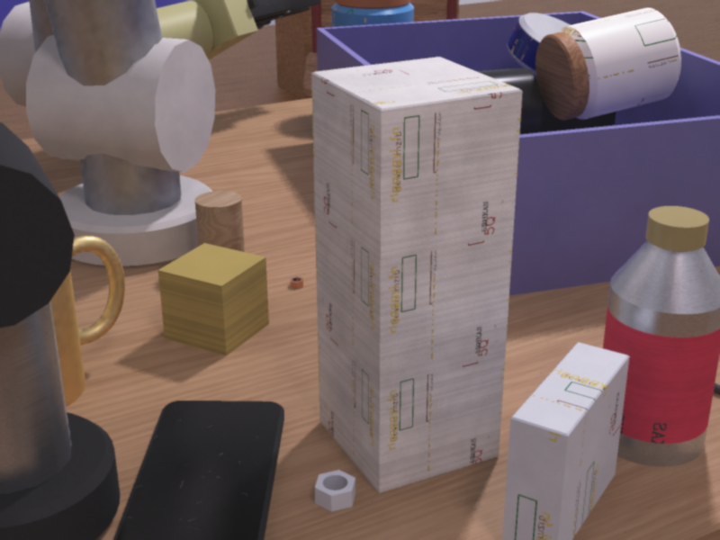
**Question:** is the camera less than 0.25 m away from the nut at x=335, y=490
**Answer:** No

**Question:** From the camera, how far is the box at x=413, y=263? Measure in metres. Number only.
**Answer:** 0.483

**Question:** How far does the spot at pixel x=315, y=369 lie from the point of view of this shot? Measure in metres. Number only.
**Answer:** 0.647

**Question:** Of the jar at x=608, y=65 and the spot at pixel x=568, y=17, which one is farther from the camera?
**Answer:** spot at pixel x=568, y=17

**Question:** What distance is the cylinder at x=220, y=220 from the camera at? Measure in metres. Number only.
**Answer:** 0.755

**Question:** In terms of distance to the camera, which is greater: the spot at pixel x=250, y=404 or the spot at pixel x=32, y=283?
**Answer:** spot at pixel x=250, y=404

